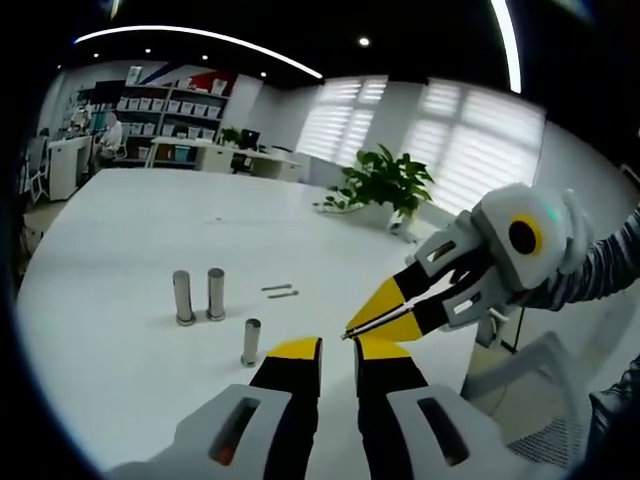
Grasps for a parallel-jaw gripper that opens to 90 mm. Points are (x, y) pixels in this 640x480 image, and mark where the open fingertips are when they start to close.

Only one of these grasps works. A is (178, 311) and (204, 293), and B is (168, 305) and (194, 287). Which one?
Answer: B

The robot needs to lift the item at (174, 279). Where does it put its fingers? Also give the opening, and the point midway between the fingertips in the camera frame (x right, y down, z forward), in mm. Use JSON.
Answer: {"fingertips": [[166, 298], [200, 296]], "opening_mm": 42, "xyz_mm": [-164, 57, 184]}

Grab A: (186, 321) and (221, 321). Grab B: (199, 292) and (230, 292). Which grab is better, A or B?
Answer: B

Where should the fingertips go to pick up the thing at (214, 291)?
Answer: [[198, 293], [232, 295]]

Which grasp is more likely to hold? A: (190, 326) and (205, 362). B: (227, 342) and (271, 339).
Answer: B

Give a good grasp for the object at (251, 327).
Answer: [[232, 339], [268, 346]]

